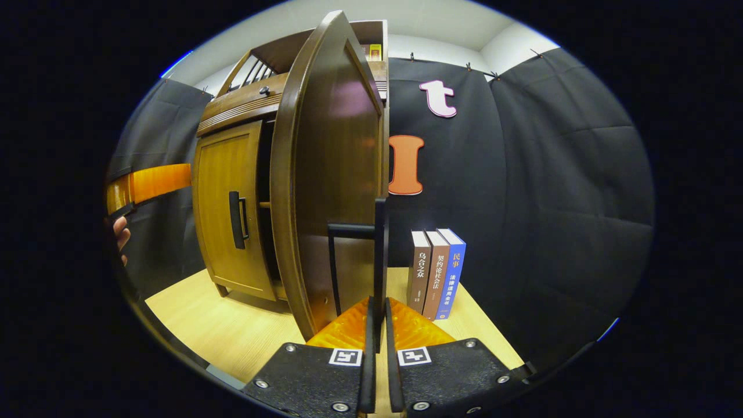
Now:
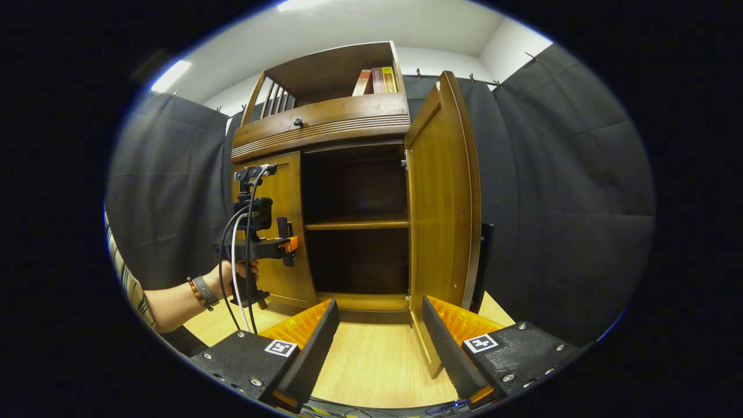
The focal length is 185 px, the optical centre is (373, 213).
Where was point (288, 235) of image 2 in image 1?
[240, 214]
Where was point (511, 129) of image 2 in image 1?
[504, 121]
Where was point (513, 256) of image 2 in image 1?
[496, 254]
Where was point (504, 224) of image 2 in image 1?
[488, 219]
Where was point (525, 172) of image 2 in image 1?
[516, 166]
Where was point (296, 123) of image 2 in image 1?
[262, 91]
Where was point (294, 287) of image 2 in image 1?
[250, 273]
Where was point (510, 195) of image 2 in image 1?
[497, 189]
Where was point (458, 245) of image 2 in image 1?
moved
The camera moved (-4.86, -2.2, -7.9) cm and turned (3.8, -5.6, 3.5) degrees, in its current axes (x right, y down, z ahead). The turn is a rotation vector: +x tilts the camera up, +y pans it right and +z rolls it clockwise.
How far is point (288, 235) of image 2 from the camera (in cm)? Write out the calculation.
Match in image 1: (240, 214)
Lens distortion: too large to triangulate
Depth ≈ 45.7 cm
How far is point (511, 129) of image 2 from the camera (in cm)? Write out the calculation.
Match in image 1: (504, 121)
Lens distortion: too large to triangulate
Depth ≈ 79.2 cm
